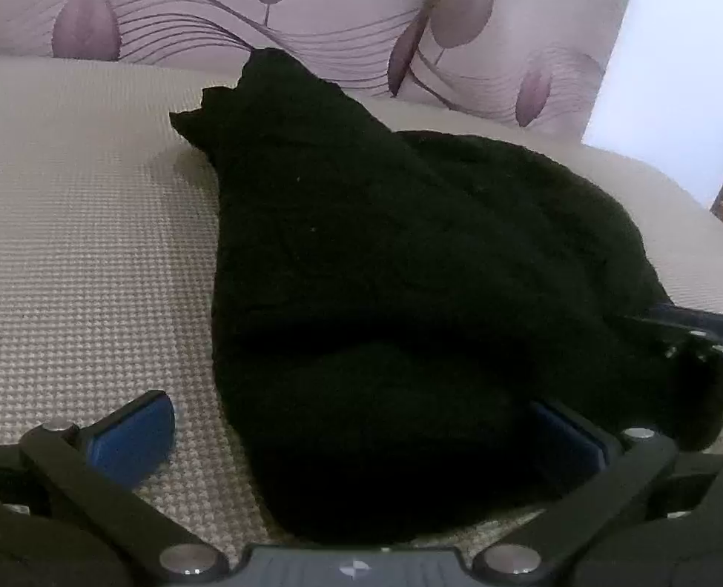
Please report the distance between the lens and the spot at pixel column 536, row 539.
~6.6 cm
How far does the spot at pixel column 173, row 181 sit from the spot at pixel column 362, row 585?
~23.9 cm
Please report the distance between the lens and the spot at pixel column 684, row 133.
~66.6 cm
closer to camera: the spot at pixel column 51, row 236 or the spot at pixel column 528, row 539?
the spot at pixel column 528, row 539
